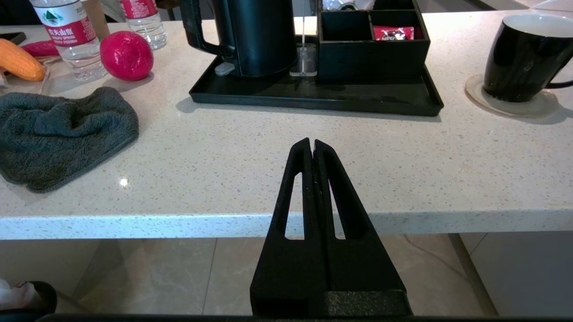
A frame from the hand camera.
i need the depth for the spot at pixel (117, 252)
Somewhere near 48.9 inches.

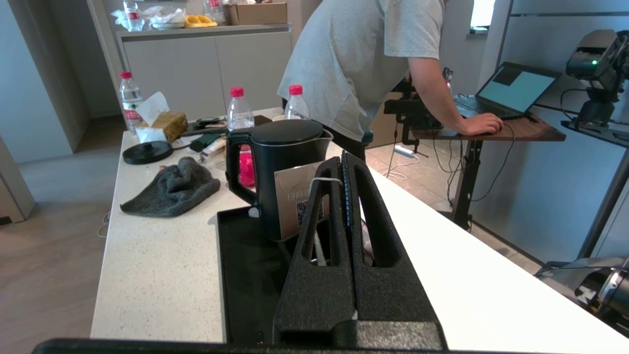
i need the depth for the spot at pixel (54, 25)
Somewhere near 144.7 inches.

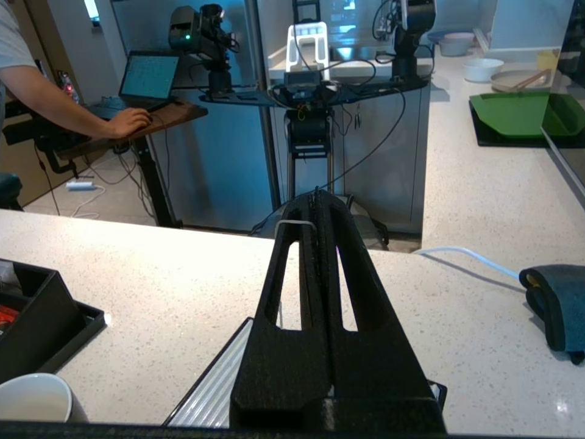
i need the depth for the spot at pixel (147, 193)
Somewhere near 63.1 inches.

